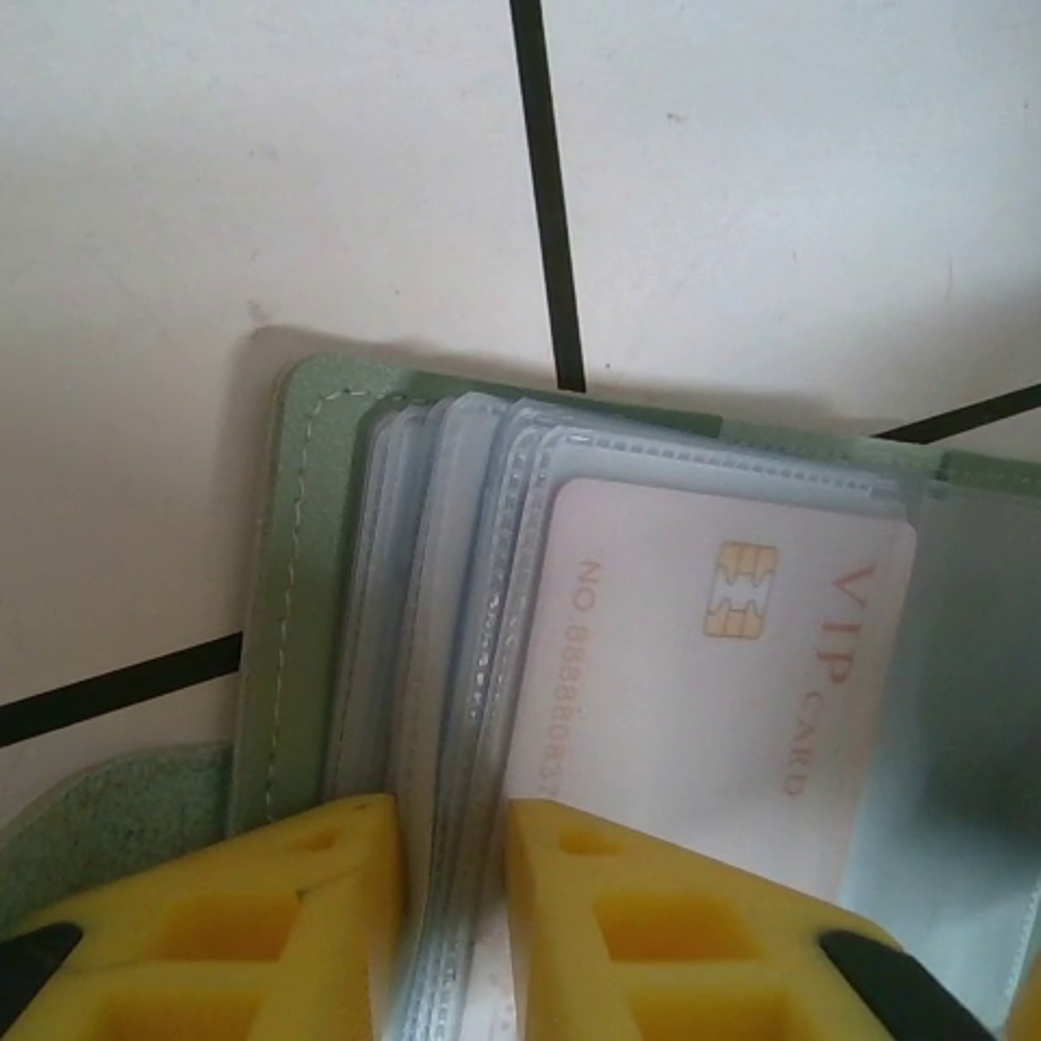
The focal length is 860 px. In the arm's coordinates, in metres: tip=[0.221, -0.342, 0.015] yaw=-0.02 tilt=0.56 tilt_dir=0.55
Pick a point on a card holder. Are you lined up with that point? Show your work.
Card holder: at (298, 586)
Spot straight below the gripper: (446, 837)
Gap right in the image ~ -0.015 m
Gap up in the image ~ 0.029 m
Image right, in the arm's axes = (cos(yaw), sin(yaw)) = (cos(-0.02), sin(-0.02)) = (1.000, -0.020)
Image up, in the arm's axes = (-sin(yaw), cos(yaw)) = (0.020, 1.000)
Move = gap right * image right + gap up * image up = -0.015 * (1.000, -0.020) + 0.029 * (0.020, 1.000) = (-0.014, 0.029) m
New position = tip + move = (0.221, -0.342) + (-0.014, 0.029) = (0.207, -0.313) m
Distance to move = sqrt((-0.014)**2 + 0.029**2) = 0.032 m
Lined up (within 0.02 m)? 0.032 >= 0.02, so no
